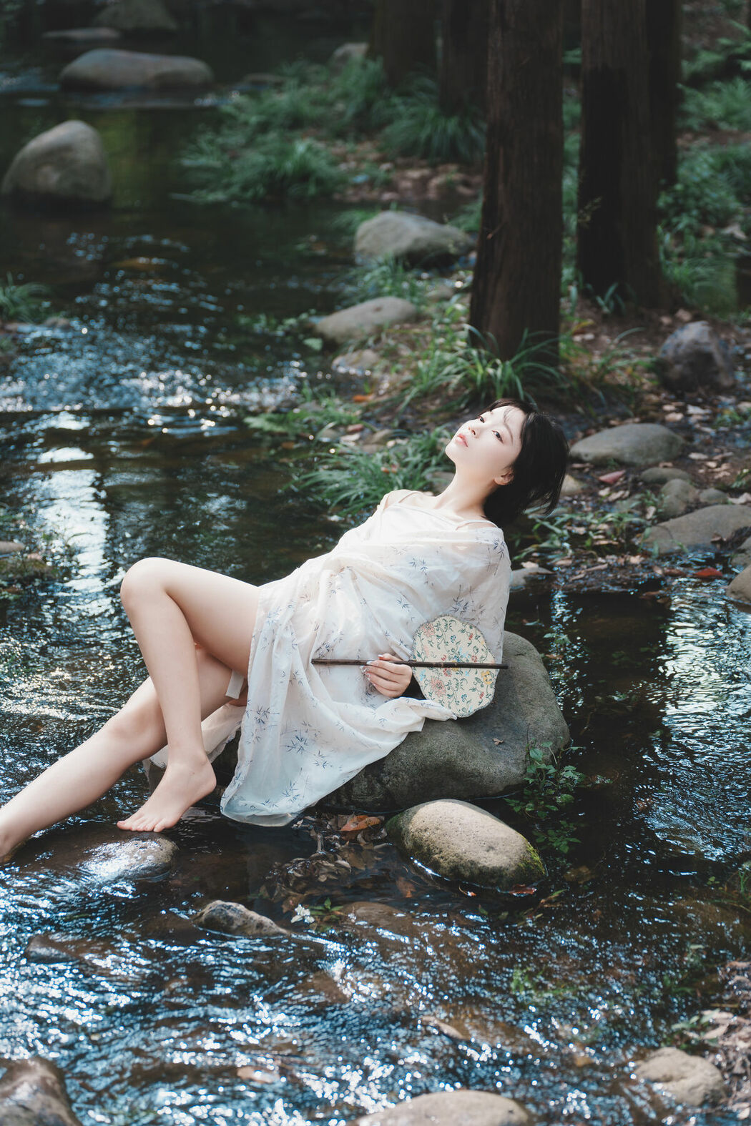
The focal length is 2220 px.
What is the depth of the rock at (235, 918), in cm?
399.0
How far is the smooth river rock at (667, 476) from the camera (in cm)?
622.0
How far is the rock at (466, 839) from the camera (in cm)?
413.8
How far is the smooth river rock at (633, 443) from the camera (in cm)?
634.8
